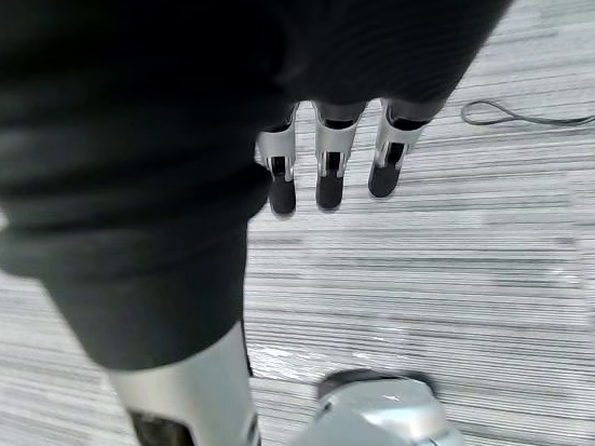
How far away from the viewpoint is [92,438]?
66.4 centimetres

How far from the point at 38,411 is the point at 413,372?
808 millimetres

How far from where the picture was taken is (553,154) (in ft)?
1.644

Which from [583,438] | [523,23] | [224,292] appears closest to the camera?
[224,292]

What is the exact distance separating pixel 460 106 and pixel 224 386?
62.7 cm

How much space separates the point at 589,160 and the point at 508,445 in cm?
43.6

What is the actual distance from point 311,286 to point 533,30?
1.936ft

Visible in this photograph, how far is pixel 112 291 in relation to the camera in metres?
0.055

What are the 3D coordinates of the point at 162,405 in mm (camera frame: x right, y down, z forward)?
(-27, 37, 66)

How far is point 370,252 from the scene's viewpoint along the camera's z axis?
22.10 inches

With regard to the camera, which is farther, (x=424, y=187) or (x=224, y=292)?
(x=424, y=187)

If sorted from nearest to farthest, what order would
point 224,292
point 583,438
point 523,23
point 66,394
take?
point 224,292, point 583,438, point 523,23, point 66,394

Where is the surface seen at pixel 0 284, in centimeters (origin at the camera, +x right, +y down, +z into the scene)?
(-79.0, 16.4, 88.7)

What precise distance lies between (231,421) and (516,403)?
54.5cm

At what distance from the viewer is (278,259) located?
0.618m

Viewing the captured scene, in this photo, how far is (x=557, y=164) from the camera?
0.496 meters

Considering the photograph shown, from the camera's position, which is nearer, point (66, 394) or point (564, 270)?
point (564, 270)

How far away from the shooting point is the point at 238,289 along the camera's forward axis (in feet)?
0.233

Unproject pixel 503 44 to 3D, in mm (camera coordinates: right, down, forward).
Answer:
(363, -314, 565)

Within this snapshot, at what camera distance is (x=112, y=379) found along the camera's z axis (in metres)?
0.067

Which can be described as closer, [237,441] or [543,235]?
[237,441]

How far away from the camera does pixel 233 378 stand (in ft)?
0.247

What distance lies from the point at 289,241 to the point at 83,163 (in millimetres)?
575
